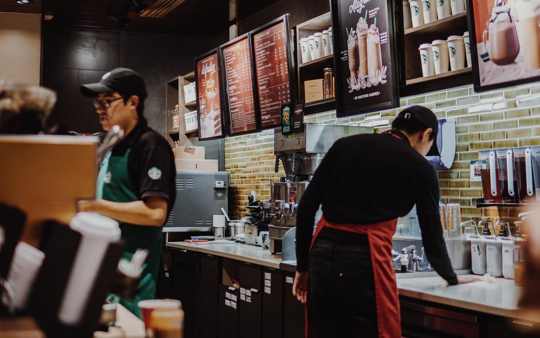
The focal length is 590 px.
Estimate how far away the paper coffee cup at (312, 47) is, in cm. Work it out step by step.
Opposite edges: (310, 35), (314, 59)
True size ≈ 20.5 cm
Apparent size = √((314 - 310)² + (59 - 35)²) = 24 px
Depth = focal length × true size / apparent size = 590 × 20.5 / 24 = 504.0 cm
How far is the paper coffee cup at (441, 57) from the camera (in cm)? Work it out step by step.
Opposite edges: (438, 39), (443, 73)
True size ≈ 21.5 cm
Apparent size = √((443 - 438)² + (73 - 39)²) = 34 px
Depth = focal length × true size / apparent size = 590 × 21.5 / 34 = 373.1 cm
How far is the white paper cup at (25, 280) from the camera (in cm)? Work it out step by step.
Opposite edges: (32, 246), (10, 310)
True size ≈ 14.1 cm
Apparent size = √((32 - 10)² + (310 - 246)²) = 68 px
Depth = focal length × true size / apparent size = 590 × 14.1 / 68 = 122.3 cm
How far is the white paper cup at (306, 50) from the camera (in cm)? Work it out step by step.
Opposite edges: (303, 37), (306, 62)
True size ≈ 21.5 cm
Apparent size = √((306 - 303)² + (62 - 37)²) = 25 px
Depth = focal length × true size / apparent size = 590 × 21.5 / 25 = 507.4 cm
